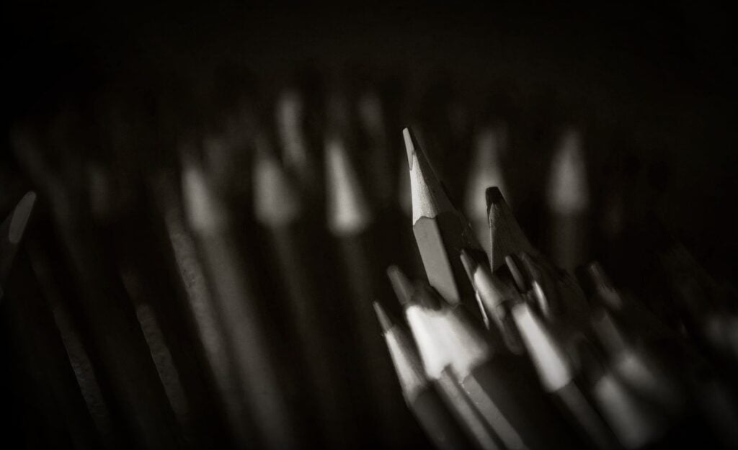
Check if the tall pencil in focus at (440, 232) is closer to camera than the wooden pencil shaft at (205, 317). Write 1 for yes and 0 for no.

1

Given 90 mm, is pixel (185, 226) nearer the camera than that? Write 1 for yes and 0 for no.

0

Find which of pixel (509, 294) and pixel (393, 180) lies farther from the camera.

pixel (393, 180)

